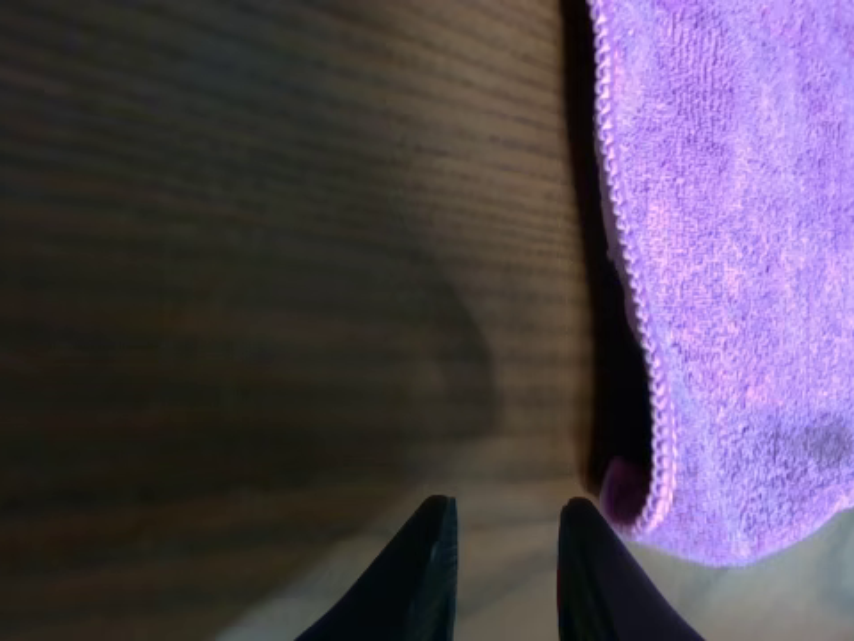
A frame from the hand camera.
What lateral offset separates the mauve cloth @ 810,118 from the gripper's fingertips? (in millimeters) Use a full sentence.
The side offset from the fingertips to the mauve cloth @ 810,118 works out to 93 millimeters to the right.
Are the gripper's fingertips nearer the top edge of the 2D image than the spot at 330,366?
No.
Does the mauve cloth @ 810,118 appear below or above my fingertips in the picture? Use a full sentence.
The mauve cloth @ 810,118 appears above the fingertips in the picture.
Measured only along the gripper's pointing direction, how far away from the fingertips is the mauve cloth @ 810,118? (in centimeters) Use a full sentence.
To be level with the mauve cloth @ 810,118, the gripper must still advance 11 centimeters.
